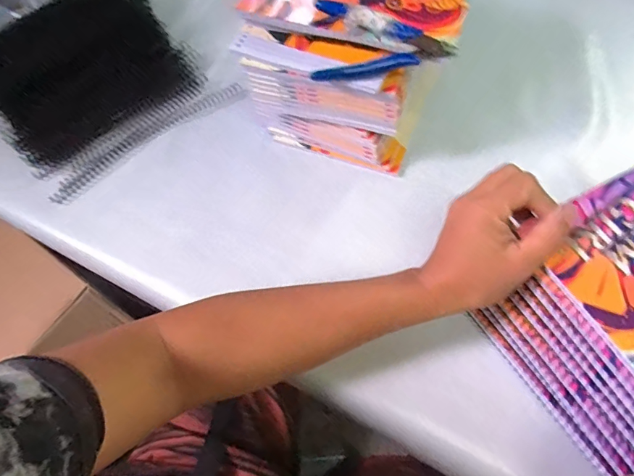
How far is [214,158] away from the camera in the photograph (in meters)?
0.493

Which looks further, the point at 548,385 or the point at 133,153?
the point at 133,153

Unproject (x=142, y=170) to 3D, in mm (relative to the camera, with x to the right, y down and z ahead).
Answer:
(-197, -76, 485)

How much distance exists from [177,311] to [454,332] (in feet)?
0.771

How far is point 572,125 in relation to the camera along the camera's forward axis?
465mm

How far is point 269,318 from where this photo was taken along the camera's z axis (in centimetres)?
31.2

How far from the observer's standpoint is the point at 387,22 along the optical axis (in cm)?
35.6

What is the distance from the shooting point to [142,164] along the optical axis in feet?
1.605

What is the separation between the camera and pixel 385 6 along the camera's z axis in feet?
1.270

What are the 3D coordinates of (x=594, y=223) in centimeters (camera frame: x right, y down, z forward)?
(20.1, -1.0, 30.8)

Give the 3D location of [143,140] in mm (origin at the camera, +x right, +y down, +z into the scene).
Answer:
(-202, -114, 503)

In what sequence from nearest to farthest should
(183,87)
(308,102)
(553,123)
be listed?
1. (308,102)
2. (553,123)
3. (183,87)

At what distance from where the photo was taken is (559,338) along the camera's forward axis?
11.99 inches

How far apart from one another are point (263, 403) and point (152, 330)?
25.9 cm

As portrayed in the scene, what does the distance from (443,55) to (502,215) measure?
153 mm

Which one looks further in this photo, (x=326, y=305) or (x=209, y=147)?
(x=209, y=147)

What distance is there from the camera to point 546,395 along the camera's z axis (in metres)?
0.332

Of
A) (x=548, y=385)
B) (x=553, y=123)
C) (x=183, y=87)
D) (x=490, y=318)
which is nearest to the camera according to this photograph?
(x=548, y=385)

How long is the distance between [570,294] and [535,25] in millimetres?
386

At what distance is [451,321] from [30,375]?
0.314m

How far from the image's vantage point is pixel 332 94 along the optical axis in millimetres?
393

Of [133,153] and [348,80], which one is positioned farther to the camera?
[133,153]

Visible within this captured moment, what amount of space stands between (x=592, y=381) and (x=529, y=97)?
32.4 centimetres
